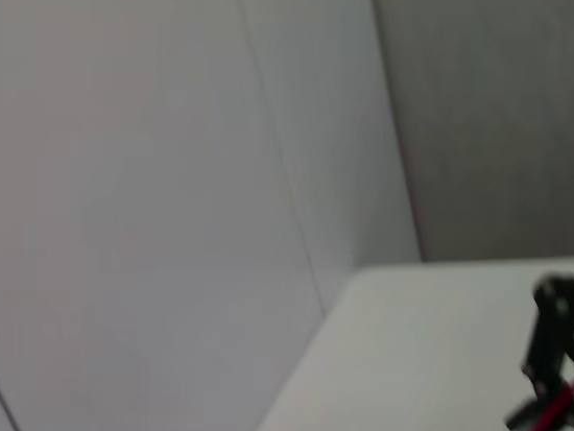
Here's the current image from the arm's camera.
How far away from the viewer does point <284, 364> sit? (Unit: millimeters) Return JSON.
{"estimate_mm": 647}

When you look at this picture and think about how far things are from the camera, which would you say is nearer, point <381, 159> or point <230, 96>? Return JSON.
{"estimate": "point <230, 96>"}

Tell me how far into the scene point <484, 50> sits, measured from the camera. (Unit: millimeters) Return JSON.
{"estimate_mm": 810}

